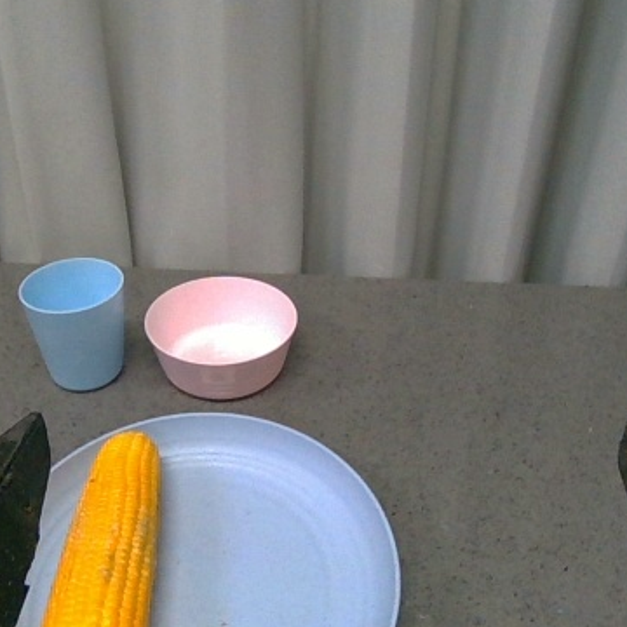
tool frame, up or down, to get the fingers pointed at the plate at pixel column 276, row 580 Down.
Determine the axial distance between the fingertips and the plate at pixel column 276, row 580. 0.17 m.
